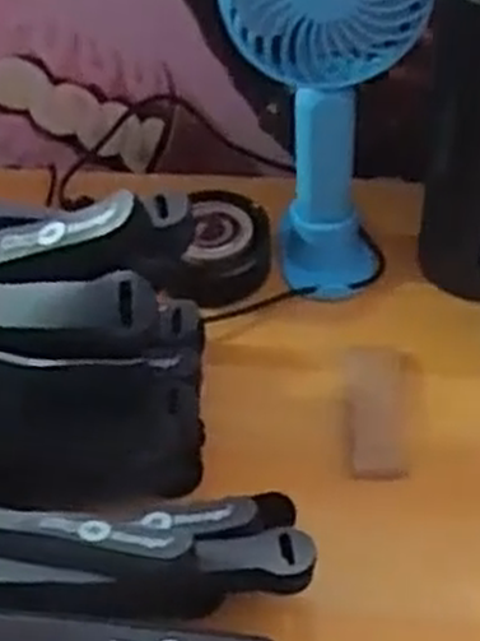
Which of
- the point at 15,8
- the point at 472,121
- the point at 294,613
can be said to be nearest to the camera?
the point at 294,613

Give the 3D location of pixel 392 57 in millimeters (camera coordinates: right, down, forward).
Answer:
(82, -139, 544)

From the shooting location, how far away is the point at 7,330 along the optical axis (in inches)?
17.40

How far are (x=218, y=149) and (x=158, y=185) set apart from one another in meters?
0.048

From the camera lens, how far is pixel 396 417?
523mm

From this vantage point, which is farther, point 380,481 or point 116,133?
point 116,133

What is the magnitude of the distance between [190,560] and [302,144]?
0.881 feet

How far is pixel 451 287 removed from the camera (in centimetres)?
59.4

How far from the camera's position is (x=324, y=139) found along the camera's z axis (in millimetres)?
568

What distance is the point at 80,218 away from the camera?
44.7 centimetres

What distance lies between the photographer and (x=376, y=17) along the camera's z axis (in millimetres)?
535

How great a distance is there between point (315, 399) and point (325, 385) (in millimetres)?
13

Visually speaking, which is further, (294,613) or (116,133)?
(116,133)

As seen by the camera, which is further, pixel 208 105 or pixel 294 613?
pixel 208 105

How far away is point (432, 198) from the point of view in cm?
58.3

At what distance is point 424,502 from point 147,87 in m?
0.354

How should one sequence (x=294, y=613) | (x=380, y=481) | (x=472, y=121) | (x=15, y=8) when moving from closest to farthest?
(x=294, y=613), (x=380, y=481), (x=472, y=121), (x=15, y=8)

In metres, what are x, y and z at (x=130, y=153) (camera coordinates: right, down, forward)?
(-0.077, -0.116, 0.726)

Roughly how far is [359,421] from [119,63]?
309 millimetres

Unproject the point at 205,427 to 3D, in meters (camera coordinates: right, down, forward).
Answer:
(-0.018, 0.055, 0.510)

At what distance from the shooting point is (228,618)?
0.434 meters

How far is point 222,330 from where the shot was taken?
59.0 cm

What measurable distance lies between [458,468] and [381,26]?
235 millimetres
